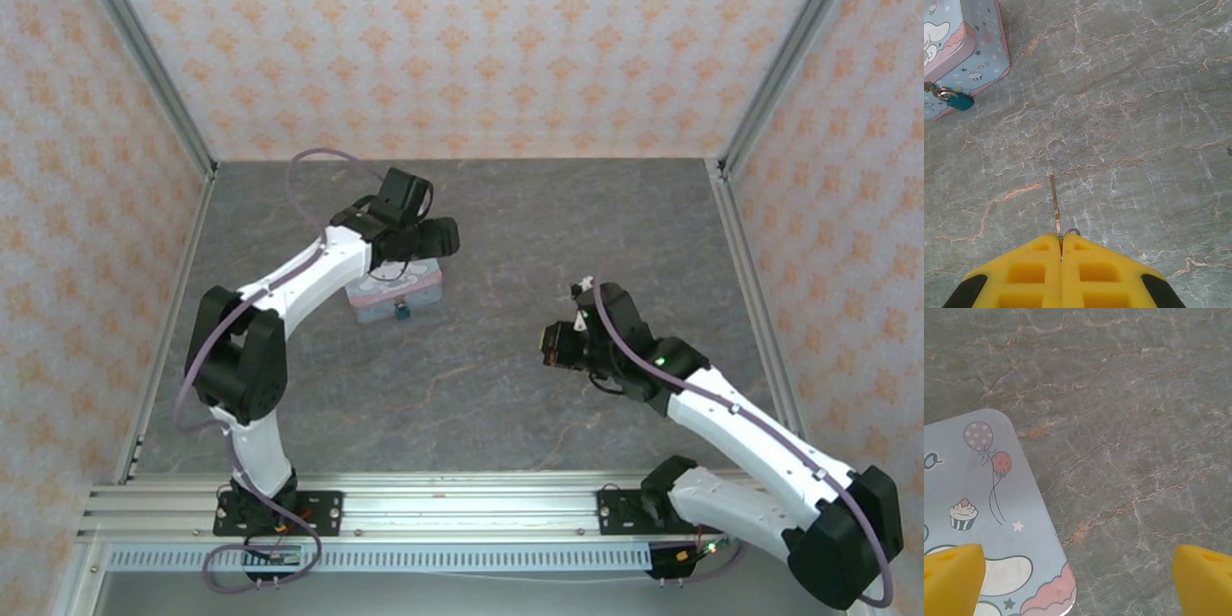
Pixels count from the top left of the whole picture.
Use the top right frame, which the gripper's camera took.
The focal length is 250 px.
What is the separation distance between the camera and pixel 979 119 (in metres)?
0.33

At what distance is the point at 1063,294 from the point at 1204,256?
0.579 feet

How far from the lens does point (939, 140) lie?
0.36 meters

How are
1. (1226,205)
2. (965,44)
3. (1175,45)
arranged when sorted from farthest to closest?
(965,44) → (1175,45) → (1226,205)

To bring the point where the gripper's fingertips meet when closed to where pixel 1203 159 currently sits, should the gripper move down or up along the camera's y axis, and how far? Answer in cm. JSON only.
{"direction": "up", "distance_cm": 3.0}

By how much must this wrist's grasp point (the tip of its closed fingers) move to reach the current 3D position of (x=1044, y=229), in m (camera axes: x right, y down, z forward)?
(-0.029, 0.044, 0.167)

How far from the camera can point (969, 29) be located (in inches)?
10.00

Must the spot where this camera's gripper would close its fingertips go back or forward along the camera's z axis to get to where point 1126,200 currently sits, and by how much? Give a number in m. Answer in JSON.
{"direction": "forward", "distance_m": 0.134}

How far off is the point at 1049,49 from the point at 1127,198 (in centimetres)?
18.9

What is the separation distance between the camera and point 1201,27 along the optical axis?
0.715ft

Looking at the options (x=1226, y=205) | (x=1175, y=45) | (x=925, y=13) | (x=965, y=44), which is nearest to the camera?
(x=1226, y=205)

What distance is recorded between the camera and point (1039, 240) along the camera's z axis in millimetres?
83

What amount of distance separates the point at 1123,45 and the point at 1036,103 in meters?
0.11

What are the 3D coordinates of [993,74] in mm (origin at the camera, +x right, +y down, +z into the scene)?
(-105, -99, 305)

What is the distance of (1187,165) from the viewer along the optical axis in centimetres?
20.9

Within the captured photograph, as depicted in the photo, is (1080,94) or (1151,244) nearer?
(1151,244)

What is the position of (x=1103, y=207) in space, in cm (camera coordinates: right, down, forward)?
(2.3, 5.0, 23.6)

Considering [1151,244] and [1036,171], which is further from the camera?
[1036,171]

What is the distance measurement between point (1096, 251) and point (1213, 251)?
0.516 feet

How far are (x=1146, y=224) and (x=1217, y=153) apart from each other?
81 mm

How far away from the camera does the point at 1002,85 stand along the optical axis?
0.32 meters

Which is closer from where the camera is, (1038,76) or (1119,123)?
(1119,123)

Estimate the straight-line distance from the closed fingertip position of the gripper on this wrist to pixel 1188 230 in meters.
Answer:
0.14

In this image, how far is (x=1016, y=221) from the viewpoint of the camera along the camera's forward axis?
10.94 inches

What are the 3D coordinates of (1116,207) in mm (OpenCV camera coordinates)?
(34, 49, 230)

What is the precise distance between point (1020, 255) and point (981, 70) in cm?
27.0

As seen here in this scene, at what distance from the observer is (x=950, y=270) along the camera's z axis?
0.32 m
